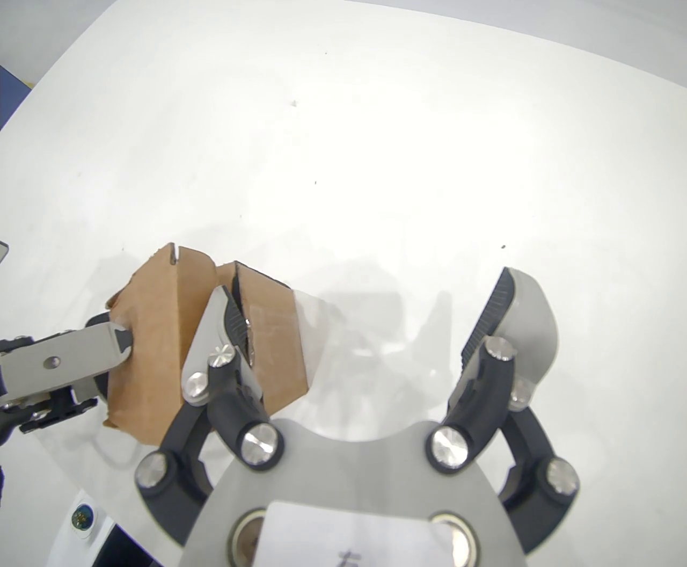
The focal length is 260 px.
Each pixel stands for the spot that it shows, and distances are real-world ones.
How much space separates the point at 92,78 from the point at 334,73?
392 millimetres

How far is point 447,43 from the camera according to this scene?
0.270m

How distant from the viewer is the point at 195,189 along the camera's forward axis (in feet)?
0.837

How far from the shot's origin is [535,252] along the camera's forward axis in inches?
7.83

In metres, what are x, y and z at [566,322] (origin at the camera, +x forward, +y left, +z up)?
(0.182, -0.154, -0.037)

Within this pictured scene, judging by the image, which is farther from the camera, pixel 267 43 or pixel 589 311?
pixel 267 43

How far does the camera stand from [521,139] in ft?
0.748

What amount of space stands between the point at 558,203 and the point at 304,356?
23.8cm

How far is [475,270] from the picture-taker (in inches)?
7.90

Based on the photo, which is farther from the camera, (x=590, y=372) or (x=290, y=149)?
(x=290, y=149)

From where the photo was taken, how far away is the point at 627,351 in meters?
0.172

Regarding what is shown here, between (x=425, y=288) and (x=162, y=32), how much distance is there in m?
0.530

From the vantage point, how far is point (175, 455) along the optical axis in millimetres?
65

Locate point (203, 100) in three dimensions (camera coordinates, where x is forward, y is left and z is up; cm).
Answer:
(29.2, 17.8, 20.3)

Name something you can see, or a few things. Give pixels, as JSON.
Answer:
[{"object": "carton", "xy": [156, 333]}]

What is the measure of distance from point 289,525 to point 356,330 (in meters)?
0.155

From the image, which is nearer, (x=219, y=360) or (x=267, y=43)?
(x=219, y=360)

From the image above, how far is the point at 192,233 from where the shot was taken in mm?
241
